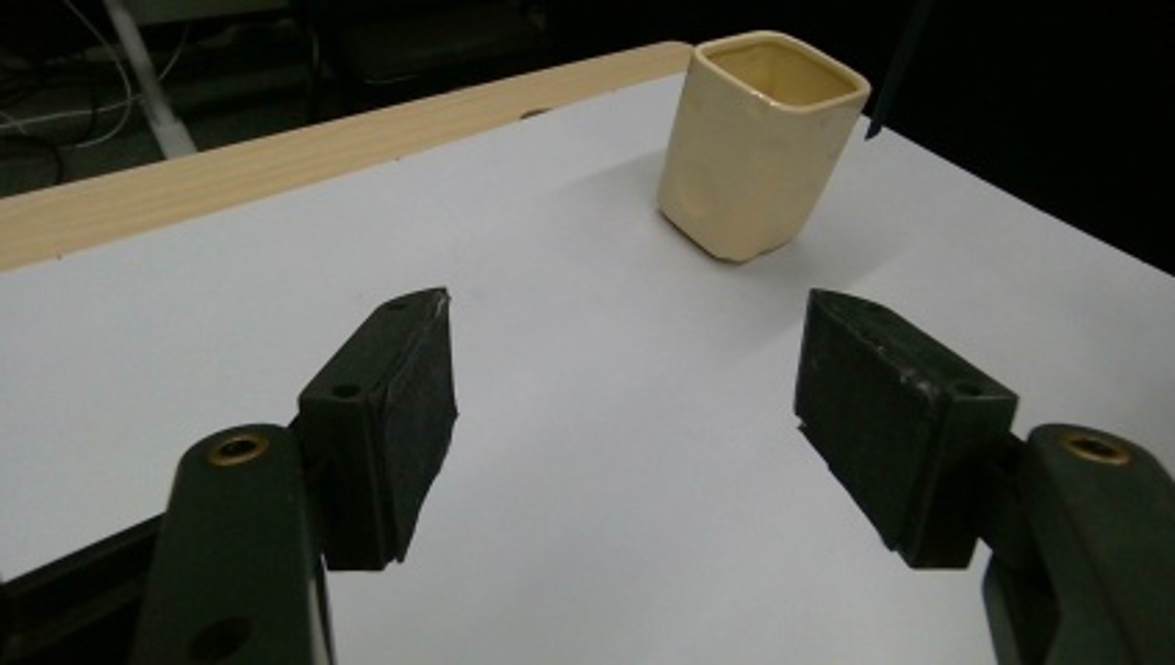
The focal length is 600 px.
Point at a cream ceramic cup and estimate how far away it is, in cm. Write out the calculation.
Position in the image: (777, 73)
Opposite edges: (699, 245), (797, 40)
Apparent size = √((797 - 699)² + (245 - 40)²) = 227 px
Real size ≈ 13.3 cm
Depth = focal length · real size / apparent size = 600 · 13.3 / 227 = 35.2 cm
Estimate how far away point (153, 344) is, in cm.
29.2
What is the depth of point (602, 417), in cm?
29.4
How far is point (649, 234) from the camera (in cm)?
39.3
